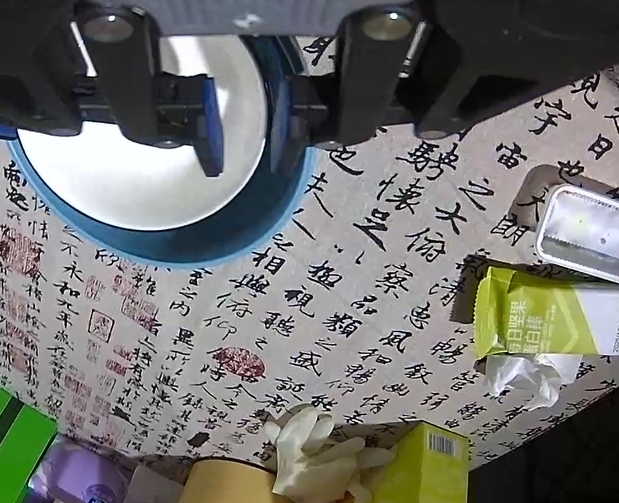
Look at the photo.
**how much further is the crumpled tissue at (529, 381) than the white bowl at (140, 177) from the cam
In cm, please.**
About 9.7 cm.

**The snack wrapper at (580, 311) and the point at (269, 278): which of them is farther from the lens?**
The point at (269, 278).

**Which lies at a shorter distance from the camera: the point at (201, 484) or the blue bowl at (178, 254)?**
The blue bowl at (178, 254).

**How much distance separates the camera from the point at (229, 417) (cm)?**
About 44.4 cm.

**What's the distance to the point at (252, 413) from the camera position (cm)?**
About 43.1 cm.

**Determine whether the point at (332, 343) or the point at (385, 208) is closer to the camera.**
The point at (385, 208).

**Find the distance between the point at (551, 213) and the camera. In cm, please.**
About 23.8 cm.

